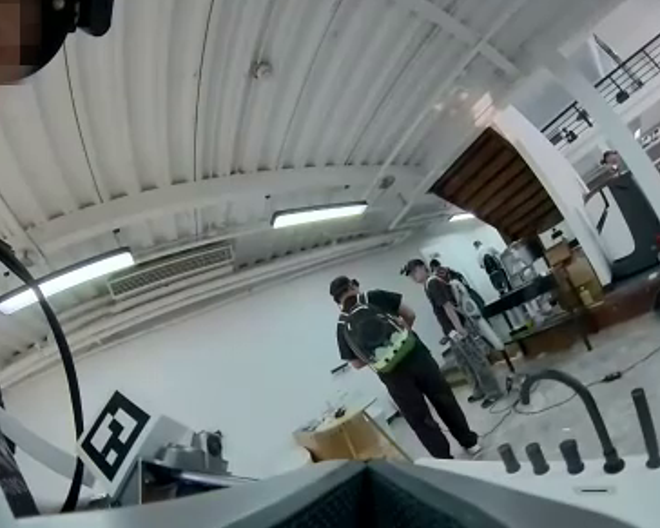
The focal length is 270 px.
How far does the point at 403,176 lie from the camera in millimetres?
3303

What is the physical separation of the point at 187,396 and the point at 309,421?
1.344 metres

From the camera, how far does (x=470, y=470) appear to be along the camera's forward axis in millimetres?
637

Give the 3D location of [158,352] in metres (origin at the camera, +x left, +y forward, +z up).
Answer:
(1.841, 2.620, -0.860)

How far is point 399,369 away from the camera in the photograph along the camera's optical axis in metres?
1.597

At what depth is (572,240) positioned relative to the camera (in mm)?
2648

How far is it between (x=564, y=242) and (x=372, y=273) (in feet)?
8.819

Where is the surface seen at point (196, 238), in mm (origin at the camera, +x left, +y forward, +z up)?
(1222, 2494, 260)

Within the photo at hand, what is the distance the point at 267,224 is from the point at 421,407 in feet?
7.276

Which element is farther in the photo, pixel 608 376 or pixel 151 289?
pixel 151 289

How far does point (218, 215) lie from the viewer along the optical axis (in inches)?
98.83

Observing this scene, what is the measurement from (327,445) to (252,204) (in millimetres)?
2286

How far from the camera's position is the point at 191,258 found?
2523mm

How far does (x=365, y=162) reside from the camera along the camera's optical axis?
292.1 centimetres

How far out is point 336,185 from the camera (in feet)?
9.827

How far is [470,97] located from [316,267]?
2789 millimetres

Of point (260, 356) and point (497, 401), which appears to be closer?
point (497, 401)

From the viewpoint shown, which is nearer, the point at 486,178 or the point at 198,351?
the point at 198,351

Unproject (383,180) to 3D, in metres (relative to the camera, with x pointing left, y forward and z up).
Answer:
(-0.541, 2.864, 0.883)

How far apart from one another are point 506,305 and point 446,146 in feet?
6.529

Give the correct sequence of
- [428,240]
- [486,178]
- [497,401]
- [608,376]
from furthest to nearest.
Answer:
[428,240]
[486,178]
[497,401]
[608,376]

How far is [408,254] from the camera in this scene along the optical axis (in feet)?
15.375

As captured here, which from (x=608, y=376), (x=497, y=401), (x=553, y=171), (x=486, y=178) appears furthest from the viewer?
(x=486, y=178)
